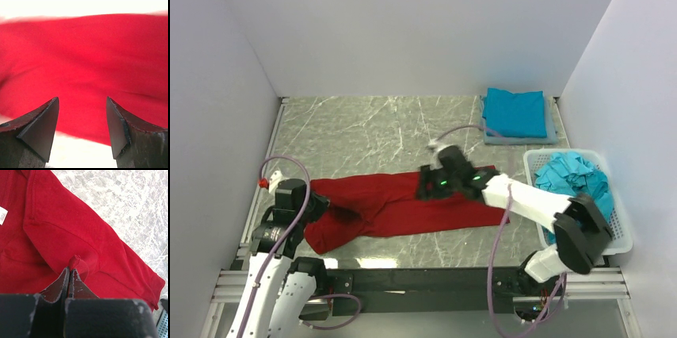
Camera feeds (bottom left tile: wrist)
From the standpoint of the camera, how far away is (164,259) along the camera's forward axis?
585 mm

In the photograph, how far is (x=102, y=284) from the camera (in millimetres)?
386

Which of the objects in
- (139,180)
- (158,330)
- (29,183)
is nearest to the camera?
(29,183)

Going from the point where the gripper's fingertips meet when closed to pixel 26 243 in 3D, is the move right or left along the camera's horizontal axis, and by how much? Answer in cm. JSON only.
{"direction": "left", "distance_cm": 9.1}

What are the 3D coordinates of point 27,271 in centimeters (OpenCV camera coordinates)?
(-10.6, 3.3, 25.2)

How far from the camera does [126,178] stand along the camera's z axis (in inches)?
15.18

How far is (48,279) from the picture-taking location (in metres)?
0.28

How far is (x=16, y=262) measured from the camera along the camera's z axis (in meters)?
0.24

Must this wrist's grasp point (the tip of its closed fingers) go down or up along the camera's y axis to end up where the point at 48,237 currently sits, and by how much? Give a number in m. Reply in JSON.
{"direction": "up", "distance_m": 0.050}

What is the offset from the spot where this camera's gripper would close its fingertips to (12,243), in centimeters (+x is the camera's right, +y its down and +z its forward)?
(-11.1, -3.7, 8.2)

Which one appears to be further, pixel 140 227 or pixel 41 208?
pixel 140 227

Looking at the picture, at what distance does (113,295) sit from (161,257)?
0.957 feet

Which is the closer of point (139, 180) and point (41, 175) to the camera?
point (41, 175)

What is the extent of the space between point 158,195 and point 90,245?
1.148ft

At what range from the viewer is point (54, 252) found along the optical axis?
260mm

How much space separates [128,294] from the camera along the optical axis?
1.515 feet

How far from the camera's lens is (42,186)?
9.52 inches

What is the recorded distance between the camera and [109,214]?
36.6cm

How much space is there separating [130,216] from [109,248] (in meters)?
0.13

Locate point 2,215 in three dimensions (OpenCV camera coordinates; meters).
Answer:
(-0.134, -0.064, 0.218)

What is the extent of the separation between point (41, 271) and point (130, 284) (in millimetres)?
302

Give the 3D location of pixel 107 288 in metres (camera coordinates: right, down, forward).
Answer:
(0.069, 0.101, 0.400)

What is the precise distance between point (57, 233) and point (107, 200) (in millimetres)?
169

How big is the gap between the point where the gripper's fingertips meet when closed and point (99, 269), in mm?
217

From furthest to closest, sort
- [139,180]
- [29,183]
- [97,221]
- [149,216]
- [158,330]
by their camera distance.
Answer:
[158,330] → [149,216] → [139,180] → [97,221] → [29,183]

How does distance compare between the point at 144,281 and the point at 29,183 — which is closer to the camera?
the point at 29,183

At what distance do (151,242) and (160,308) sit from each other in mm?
329
